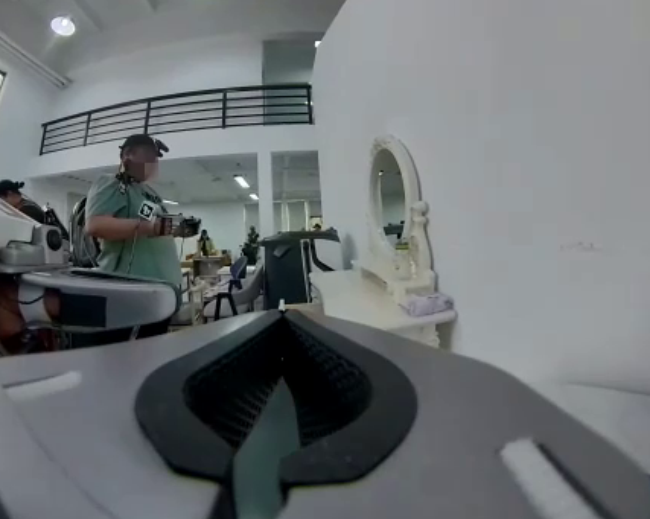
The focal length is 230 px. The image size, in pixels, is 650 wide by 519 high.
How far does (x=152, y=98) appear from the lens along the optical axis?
286.7 cm

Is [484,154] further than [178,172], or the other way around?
[178,172]

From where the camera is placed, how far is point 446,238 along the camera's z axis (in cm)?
90.0

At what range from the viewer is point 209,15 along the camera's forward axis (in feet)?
8.688

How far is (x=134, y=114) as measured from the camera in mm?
2880

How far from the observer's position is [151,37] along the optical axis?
2519 mm

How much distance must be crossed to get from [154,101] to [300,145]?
3.034 meters

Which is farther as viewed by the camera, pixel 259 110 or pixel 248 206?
pixel 248 206

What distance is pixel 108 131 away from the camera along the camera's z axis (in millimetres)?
2828

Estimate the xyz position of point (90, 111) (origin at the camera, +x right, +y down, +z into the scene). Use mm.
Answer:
(-4859, -2809, 2615)

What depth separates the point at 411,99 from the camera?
92.0cm

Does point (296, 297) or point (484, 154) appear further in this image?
point (296, 297)

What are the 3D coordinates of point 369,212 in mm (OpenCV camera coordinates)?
(300, -308, 1519)

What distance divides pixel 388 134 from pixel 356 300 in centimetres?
92.2

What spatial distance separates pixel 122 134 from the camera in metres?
2.909

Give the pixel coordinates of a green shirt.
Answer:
(140, 242)

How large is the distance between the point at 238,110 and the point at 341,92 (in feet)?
7.841

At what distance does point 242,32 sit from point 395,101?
174.31 inches
